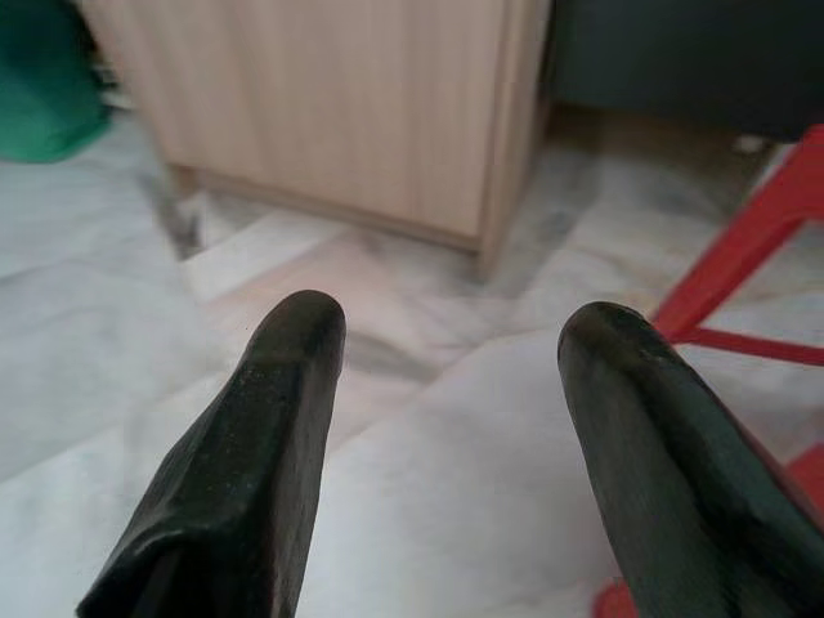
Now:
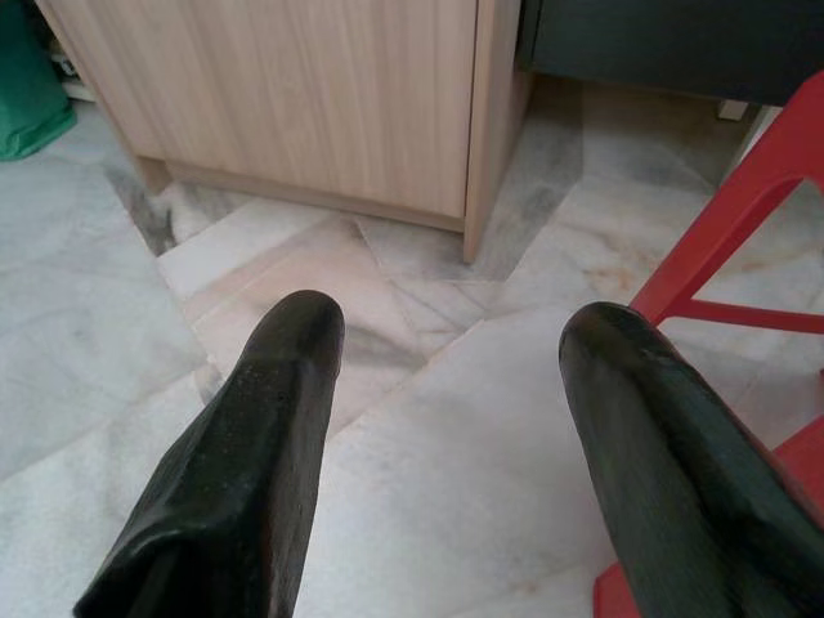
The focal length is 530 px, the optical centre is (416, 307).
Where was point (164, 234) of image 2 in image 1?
[189, 240]
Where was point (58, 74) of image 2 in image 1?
[96, 82]
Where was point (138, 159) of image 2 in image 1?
[169, 166]
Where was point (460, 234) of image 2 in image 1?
[476, 253]
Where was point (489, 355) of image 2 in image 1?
[500, 372]
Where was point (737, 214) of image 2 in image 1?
[745, 245]
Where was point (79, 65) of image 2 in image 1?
[121, 73]
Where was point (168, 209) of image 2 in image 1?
[194, 215]
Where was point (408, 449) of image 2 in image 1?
[417, 460]
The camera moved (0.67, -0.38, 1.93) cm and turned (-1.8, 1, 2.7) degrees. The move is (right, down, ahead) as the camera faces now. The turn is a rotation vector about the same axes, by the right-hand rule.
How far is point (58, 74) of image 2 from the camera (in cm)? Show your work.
Same point in image 1: (96, 82)
Lens distortion: small
Without the rotation = (96, 82) rotated by (1.8, -1, -2.7) degrees = (68, 75)
Disparity in x = 68 - 58 = 10 px
Pixels from centre = 68 - 416 = -348 px
Depth = (focal length × move right - pixels from centre × move ahead) / disparity = (530 × 0.67 - (-348) × 1.93) / 10 = (355.1 - (-671.64)) / 10 = 1026.74 / 10 = 102.7 cm
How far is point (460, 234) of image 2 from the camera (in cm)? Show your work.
Same point in image 1: (476, 253)
Lens distortion: small
Without the rotation = (476, 253) rotated by (1.8, -1, -2.7) degrees = (464, 234)
Disparity in x = 464 - 460 = 4 px, too small to triangulate
Estimated depth ≈ 82.5 cm
